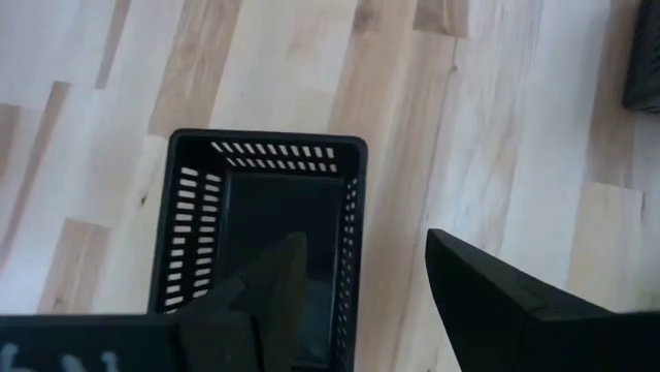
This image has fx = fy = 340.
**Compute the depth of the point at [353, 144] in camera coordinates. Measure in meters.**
0.187 meters

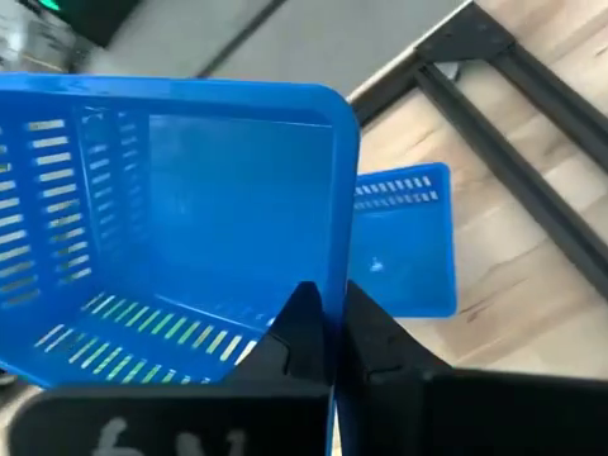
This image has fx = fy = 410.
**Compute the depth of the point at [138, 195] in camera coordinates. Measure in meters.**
0.187 meters

